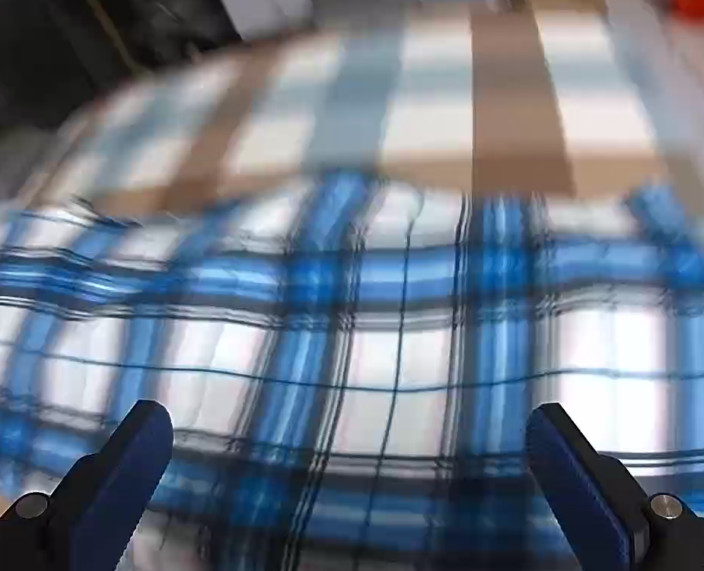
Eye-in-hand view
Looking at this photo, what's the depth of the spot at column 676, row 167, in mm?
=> roughly 259 millimetres
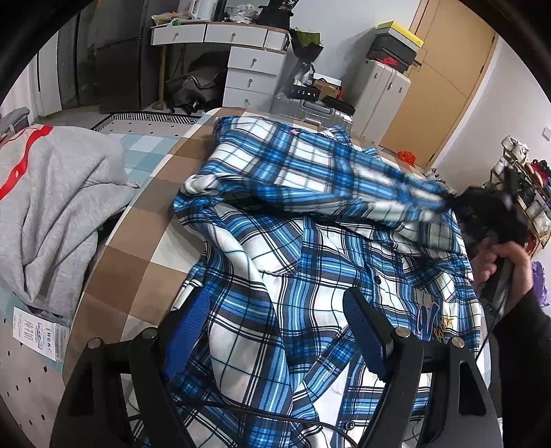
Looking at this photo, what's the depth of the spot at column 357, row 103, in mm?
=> roughly 1215 millimetres
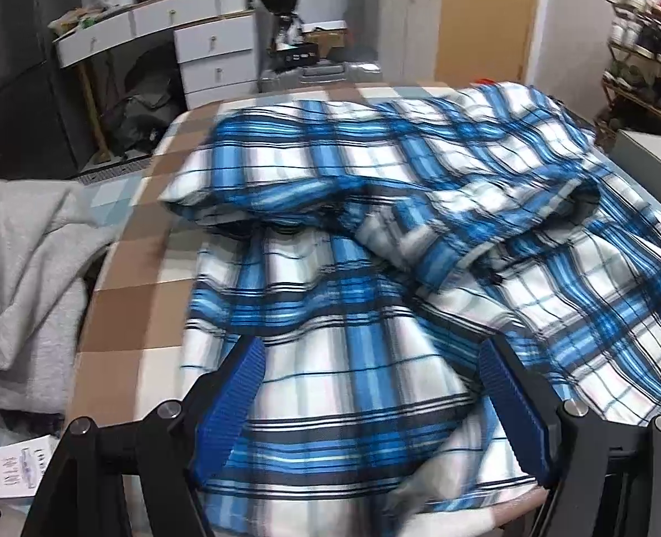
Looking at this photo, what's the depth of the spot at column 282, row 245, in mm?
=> roughly 224 millimetres
